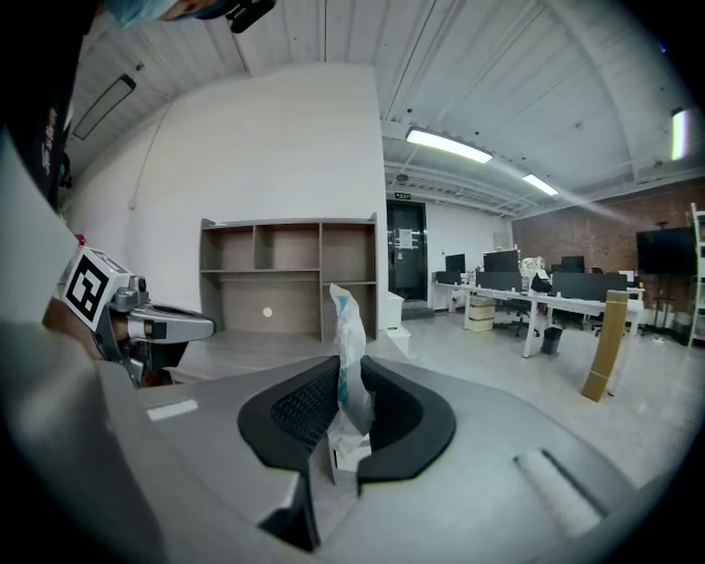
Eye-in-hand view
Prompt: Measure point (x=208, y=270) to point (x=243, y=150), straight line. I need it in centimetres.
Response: Approximately 76.8 cm.

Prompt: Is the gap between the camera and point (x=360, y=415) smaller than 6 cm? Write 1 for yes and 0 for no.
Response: 0

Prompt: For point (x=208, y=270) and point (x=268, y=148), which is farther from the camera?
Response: Point (x=268, y=148).

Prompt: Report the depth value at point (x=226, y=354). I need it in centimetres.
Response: Approximately 54.0 cm.

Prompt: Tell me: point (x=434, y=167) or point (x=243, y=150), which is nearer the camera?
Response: Point (x=243, y=150).

